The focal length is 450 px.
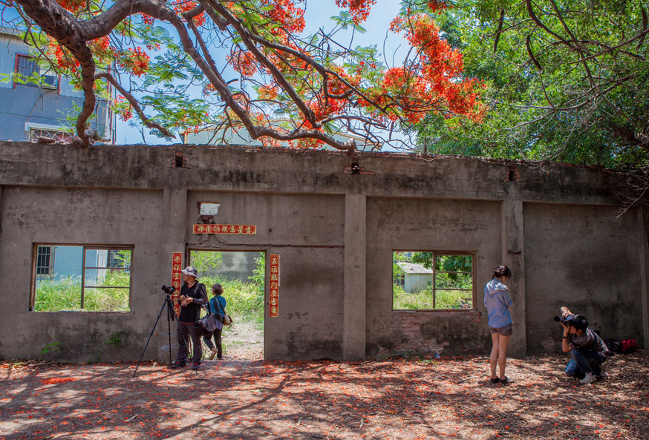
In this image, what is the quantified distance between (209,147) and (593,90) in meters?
6.08

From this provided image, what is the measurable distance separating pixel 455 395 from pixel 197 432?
129 inches

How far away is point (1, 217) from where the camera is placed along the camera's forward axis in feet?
24.5

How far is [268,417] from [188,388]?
1.59 m

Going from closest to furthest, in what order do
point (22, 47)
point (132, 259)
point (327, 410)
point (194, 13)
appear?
1. point (327, 410)
2. point (194, 13)
3. point (132, 259)
4. point (22, 47)

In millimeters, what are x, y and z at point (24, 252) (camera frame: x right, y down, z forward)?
(-4946, 539, 7463)

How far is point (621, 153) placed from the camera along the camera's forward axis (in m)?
9.51

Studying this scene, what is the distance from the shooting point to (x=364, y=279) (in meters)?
7.88

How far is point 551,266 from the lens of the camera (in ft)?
28.3

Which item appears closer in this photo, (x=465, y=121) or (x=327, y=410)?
(x=327, y=410)

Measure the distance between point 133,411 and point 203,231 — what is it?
136 inches

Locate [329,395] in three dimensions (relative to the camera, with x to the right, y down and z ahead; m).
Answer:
(0.06, 2.24, 5.74)

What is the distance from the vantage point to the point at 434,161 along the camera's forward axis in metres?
8.31

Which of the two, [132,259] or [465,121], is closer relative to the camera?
[132,259]

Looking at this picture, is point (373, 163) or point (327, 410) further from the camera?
point (373, 163)

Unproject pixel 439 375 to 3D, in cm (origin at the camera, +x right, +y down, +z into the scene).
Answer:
(176, 238, 688)

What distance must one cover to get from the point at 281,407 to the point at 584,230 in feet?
22.8

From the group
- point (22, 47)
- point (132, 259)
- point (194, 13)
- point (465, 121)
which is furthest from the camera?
point (22, 47)

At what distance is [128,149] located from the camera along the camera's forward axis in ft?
25.2

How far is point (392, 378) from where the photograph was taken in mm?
6694

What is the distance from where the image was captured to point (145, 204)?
7.73 metres

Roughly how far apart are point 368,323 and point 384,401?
2485 mm

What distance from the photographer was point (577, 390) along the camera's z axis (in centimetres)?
608
